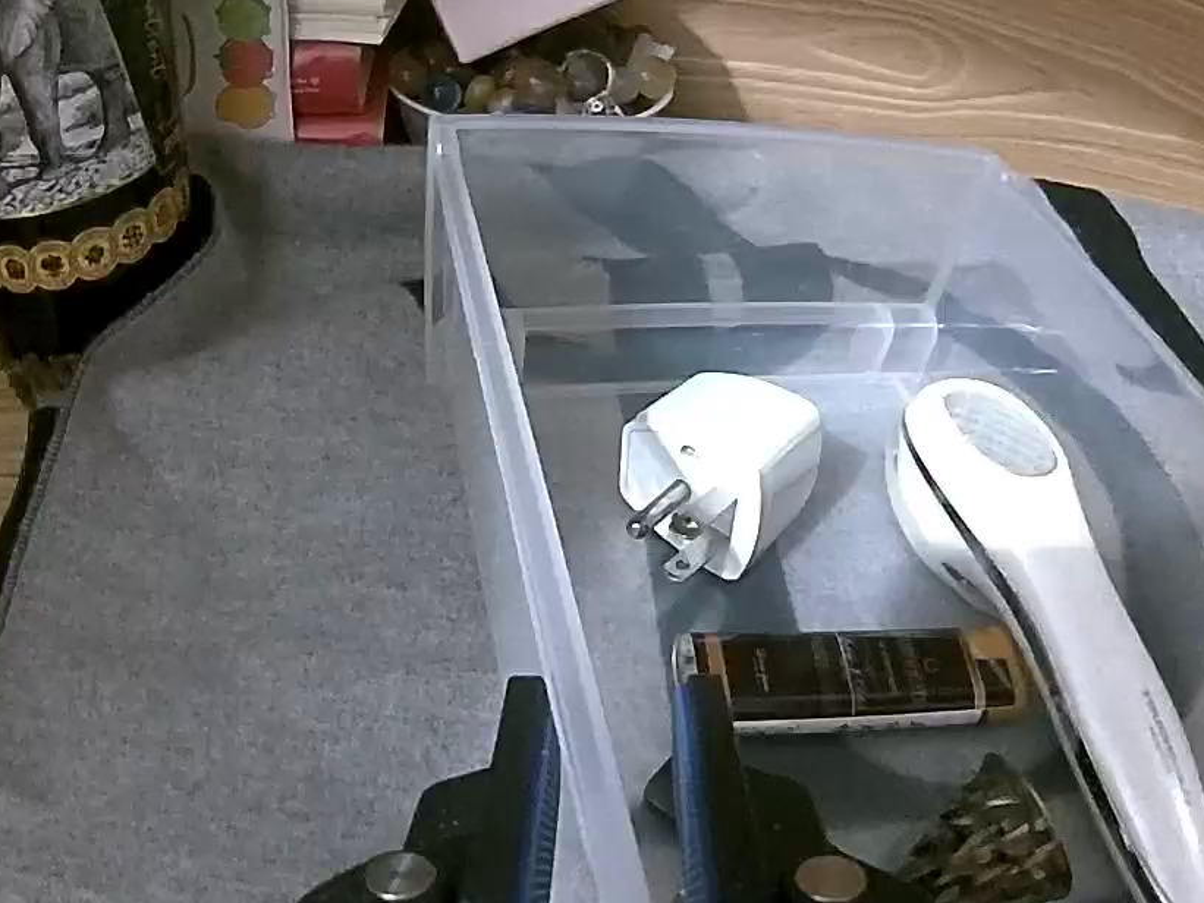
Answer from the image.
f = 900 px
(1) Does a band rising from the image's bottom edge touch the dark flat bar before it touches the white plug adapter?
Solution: Yes
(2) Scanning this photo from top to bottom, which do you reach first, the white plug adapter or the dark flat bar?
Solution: The white plug adapter
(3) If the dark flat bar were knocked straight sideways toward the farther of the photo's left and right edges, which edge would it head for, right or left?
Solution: Left
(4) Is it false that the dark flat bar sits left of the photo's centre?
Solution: Yes
